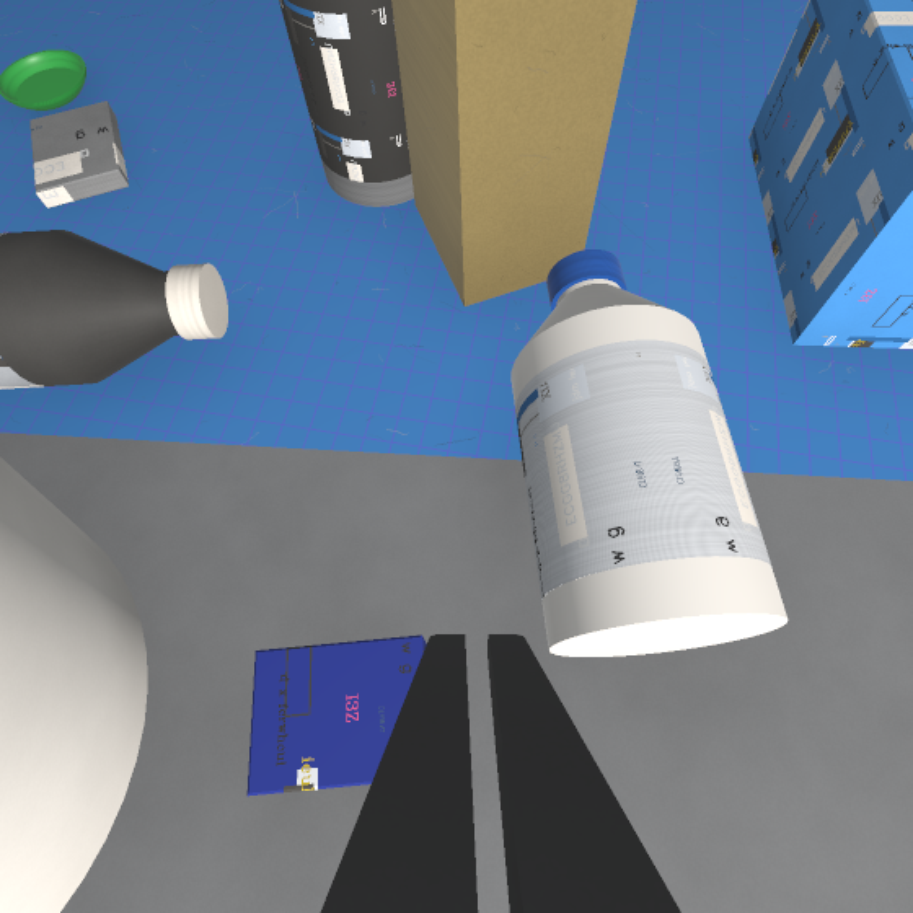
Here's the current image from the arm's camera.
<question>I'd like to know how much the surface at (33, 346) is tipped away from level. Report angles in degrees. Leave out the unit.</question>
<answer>65</answer>
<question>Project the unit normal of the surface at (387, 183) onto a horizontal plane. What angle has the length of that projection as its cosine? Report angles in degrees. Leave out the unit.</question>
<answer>1</answer>
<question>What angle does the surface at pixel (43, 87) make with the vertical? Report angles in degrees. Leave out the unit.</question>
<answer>90</answer>
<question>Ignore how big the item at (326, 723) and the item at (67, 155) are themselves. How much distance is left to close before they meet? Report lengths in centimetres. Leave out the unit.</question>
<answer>27</answer>
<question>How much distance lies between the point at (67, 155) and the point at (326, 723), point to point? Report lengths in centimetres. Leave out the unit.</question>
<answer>33</answer>
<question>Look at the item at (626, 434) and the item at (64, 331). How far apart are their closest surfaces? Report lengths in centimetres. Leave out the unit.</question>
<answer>12</answer>
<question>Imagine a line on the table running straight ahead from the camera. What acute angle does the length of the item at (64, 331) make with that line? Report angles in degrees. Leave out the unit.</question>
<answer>89</answer>
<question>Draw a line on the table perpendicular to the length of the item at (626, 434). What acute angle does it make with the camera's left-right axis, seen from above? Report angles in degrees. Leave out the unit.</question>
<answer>1</answer>
